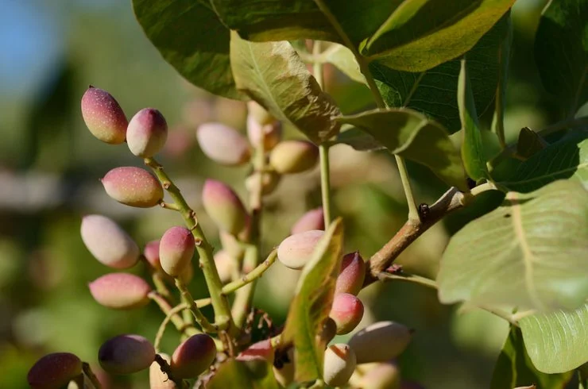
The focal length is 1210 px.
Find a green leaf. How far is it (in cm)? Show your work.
Pixel: (315, 304)
Edge pixels: (297, 380), (335, 220)
Size in the image = √((335 - 297)² + (380 - 220)²) = 164 px
Real size ≈ 4.6 cm
Depth = focal length · real size / size in the image = 1210 · 4.6 / 164 = 33.9 cm
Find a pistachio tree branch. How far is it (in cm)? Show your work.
Pixel: (200, 247)
Edge pixels: (152, 158), (232, 326)
Size in the image = √((232 - 152)² + (326 - 158)²) = 186 px
Real size ≈ 6.0 cm
Depth = focal length · real size / size in the image = 1210 · 6.0 / 186 = 39.0 cm
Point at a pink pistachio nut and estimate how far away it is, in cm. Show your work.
Pixel: (133, 186)
Edge pixels: (102, 178), (163, 196)
Size in the image = √((163 - 102)² + (196 - 178)²) = 64 px
Real size ≈ 2.0 cm
Depth = focal length · real size / size in the image = 1210 · 2.0 / 64 = 37.8 cm
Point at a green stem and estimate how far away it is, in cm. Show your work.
Pixel: (252, 239)
Edge pixels: (239, 328), (263, 139)
Size in the image = √((263 - 239)² + (328 - 139)²) = 191 px
Real size ≈ 7.3 cm
Depth = focal length · real size / size in the image = 1210 · 7.3 / 191 = 46.2 cm
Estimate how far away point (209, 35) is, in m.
0.404
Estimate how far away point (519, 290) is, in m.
0.306
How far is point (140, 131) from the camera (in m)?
0.386
